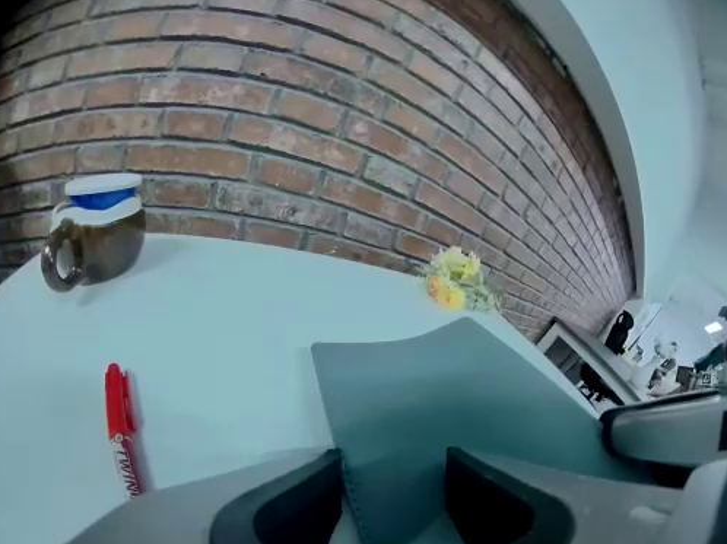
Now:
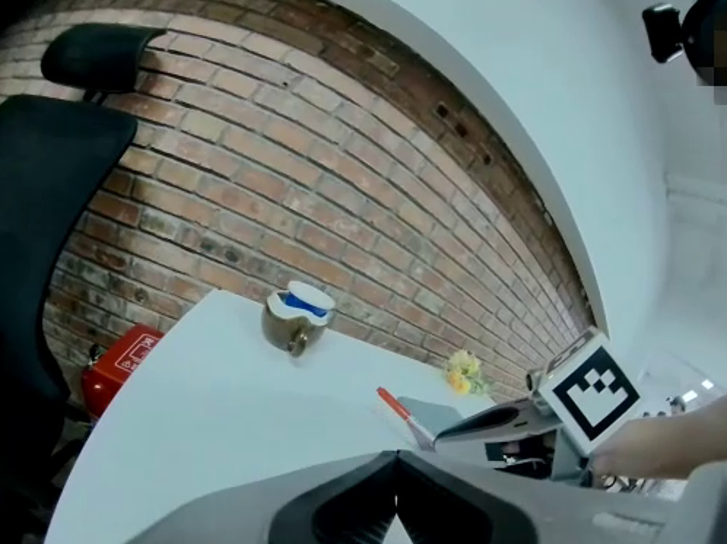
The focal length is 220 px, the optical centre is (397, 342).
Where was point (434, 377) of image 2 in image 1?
[409, 289]
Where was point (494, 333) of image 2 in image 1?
[502, 226]
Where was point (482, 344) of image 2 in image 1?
[487, 243]
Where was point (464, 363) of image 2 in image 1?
[456, 264]
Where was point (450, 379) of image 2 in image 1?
[431, 290]
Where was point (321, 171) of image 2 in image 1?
out of view
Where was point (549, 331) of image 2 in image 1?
[576, 230]
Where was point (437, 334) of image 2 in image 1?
[415, 230]
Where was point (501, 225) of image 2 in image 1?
[489, 63]
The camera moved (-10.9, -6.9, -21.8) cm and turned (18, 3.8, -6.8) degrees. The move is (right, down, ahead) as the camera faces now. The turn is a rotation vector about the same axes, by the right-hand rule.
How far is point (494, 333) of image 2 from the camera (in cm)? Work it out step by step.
Match in image 1: (502, 226)
Lens distortion: too large to triangulate
Depth ≈ 87.8 cm
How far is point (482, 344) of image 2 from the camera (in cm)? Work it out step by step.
Match in image 1: (487, 243)
Lens distortion: too large to triangulate
Depth ≈ 88.2 cm
